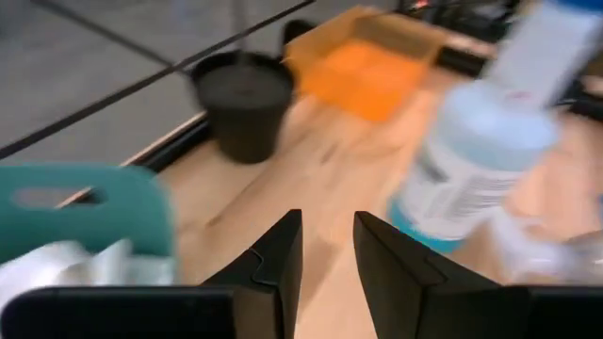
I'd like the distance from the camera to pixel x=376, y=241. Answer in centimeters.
roughly 8.1 centimeters
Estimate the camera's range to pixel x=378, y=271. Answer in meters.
roughly 0.081 meters
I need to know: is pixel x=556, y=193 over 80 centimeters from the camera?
no
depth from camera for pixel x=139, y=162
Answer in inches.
roughly 13.6 inches
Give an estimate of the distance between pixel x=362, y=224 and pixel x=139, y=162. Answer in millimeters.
roughly 325 millimeters
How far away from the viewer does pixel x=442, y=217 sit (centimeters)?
roughly 27.6 centimeters
